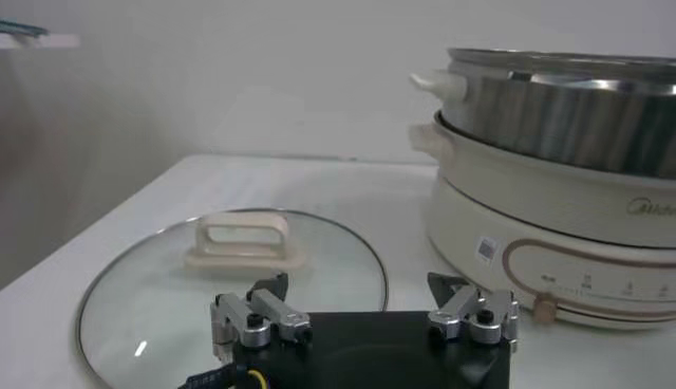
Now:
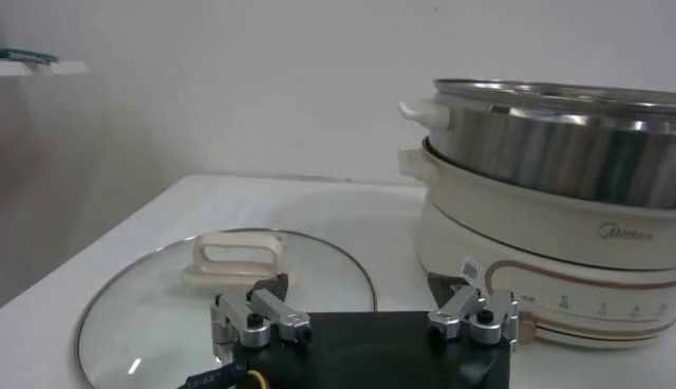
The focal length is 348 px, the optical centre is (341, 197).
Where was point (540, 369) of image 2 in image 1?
[560, 351]
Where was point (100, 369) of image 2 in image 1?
[104, 353]
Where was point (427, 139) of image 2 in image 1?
[439, 112]
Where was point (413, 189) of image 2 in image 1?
[424, 168]
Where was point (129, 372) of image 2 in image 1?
[135, 354]
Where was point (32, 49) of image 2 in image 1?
[20, 23]
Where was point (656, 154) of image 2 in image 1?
out of view
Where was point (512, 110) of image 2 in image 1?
[535, 76]
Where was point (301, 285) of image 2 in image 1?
[308, 267]
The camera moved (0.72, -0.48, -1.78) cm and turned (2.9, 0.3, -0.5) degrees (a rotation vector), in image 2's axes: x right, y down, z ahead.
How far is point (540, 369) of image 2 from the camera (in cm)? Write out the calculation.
Same point in image 1: (560, 351)
Lens distortion: small
With the camera's turn undone = (560, 351) rotated by (-2.9, -0.3, 0.5) degrees = (561, 374)
Disparity in x = 561 - 540 = 21 px
Pixels from centre = 561 - 341 = 220 px
Depth = (focal length * move right - pixels from centre * move ahead) / disparity = (348 * 0.72 - 220 * (-1.78)) / 21 = (250.56 - (-391.6)) / 21 = 642.16 / 21 = 30.6 cm
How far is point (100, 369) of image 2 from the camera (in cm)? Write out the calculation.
Same point in image 1: (104, 353)
Lens distortion: small
With the camera's turn undone = (104, 353) rotated by (-2.9, -0.3, 0.5) degrees = (94, 373)
Disparity in x = 94 - 100 = -6 px, too small to triangulate
Estimated depth ≈ 27.0 cm
